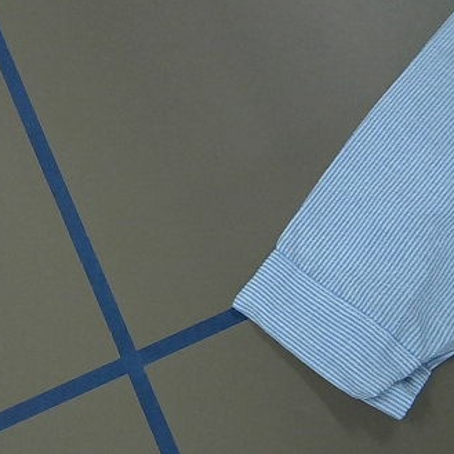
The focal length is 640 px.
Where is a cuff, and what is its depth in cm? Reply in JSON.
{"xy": [327, 334], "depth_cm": 37.4}
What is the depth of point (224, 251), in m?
0.39
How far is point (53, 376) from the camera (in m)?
0.38
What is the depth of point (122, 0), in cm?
42.9
